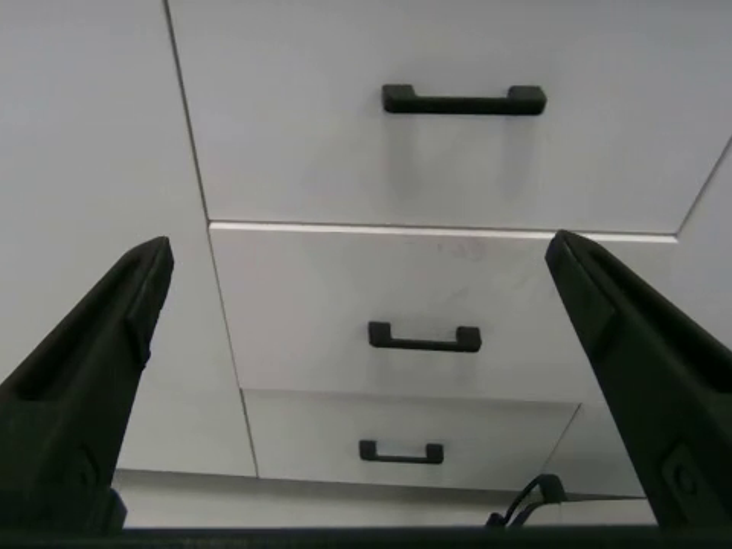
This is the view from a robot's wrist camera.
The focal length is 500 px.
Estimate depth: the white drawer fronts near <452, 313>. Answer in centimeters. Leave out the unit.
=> 44.8
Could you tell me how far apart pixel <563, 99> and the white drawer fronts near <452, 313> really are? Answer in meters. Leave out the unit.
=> 0.193
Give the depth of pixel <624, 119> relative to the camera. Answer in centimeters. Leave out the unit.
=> 34.6
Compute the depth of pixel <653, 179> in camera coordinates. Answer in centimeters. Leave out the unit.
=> 37.5
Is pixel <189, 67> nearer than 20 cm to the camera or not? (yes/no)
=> No
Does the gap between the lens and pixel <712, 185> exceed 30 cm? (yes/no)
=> Yes
